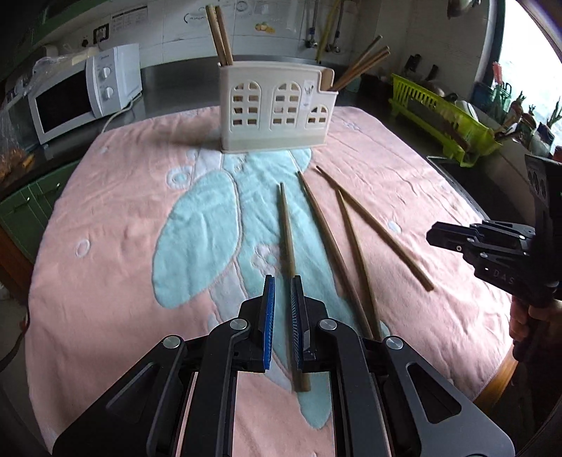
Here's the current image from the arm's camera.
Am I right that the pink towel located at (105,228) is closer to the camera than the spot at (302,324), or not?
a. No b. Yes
a. No

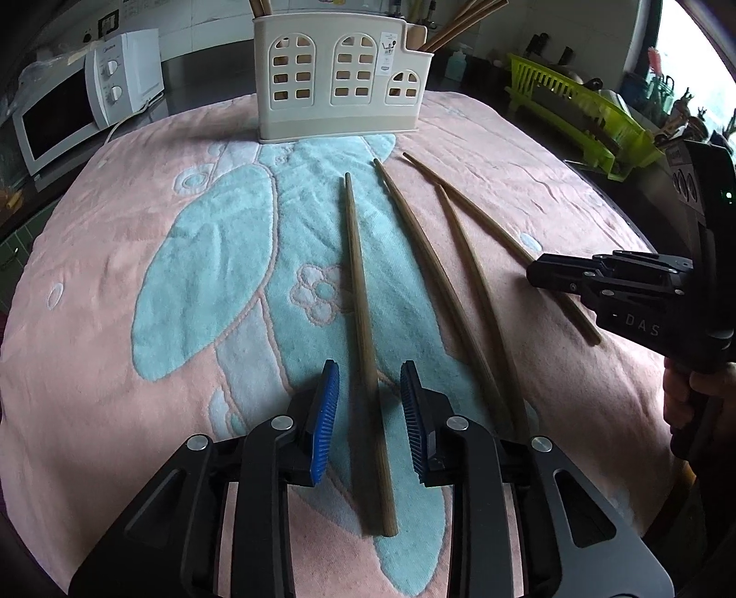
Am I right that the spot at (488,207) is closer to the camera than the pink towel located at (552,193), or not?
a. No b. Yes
b. Yes

